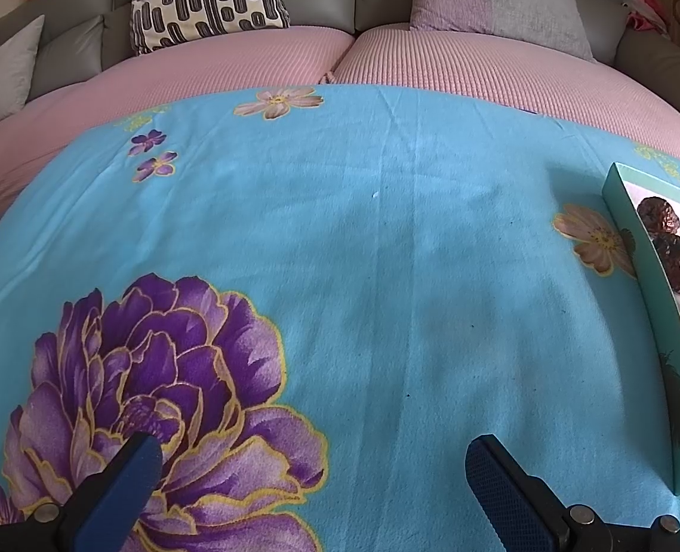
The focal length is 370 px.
Camera distance of the spot at pixel (537,514)? In mm, please. -> ~60 millimetres
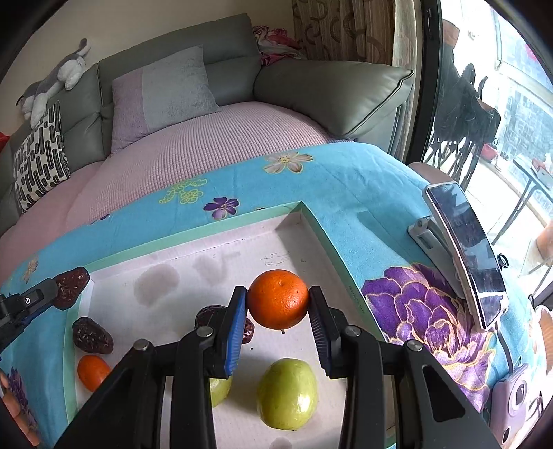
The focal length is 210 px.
Camera distance of the spot at pixel (250,395)? In mm, please. -> ~126 millimetres
